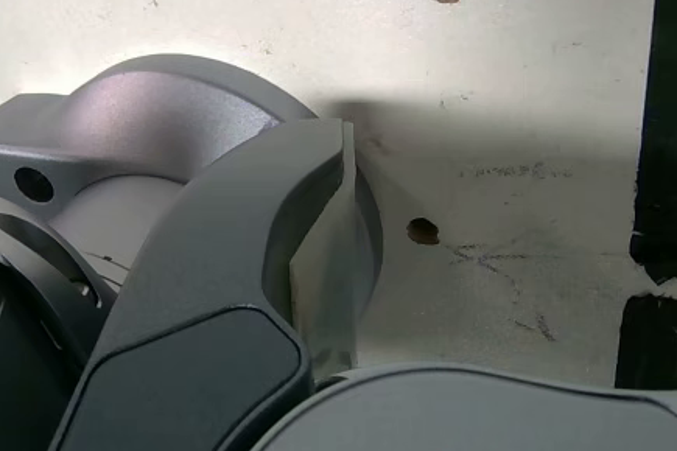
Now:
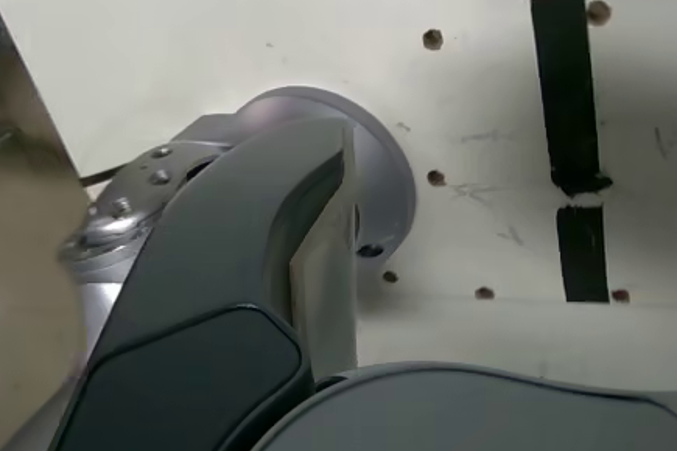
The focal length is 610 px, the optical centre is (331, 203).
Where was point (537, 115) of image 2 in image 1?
[628, 142]
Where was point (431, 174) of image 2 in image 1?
[416, 225]
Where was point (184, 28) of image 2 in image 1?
out of view
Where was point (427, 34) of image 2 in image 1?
out of view
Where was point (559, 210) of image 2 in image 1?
[632, 299]
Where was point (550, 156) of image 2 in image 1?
[635, 213]
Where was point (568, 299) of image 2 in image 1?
hidden
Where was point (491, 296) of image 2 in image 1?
hidden
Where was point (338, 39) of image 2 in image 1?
out of view
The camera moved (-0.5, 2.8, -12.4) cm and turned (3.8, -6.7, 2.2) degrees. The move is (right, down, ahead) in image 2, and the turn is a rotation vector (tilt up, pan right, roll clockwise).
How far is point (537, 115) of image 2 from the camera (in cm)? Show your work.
In image 1: (628, 142)
Lens distortion: small
Without the rotation = (628, 142) rotated by (-3.8, 6.7, -2.2) degrees = (718, 166)
Parallax in x = 718 - 537 = 181 px
Pixels from centre = 718 - 331 = 387 px
Depth = (focal length · move right - pixels from centre · move ahead) / parallax = (610 · (-0.5) - 387 · (-12.4)) / 181 = (-305 - (-4798.8)) / 181 = 4493.8 / 181 = 24.8 cm
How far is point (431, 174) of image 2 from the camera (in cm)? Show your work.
In image 1: (416, 225)
Lens distortion: small
Without the rotation = (416, 225) rotated by (-3.8, 6.7, -2.2) degrees = (492, 262)
Parallax in y = 262 - 174 = 88 px
Pixels from centre = 262 - 203 = 59 px
Depth = (focal length · move down - pixels from centre · move ahead) / parallax = (610 · 2.8 - 59 · (-12.4)) / 88 = (1708 - (-731.6)) / 88 = 2439.6 / 88 = 27.7 cm
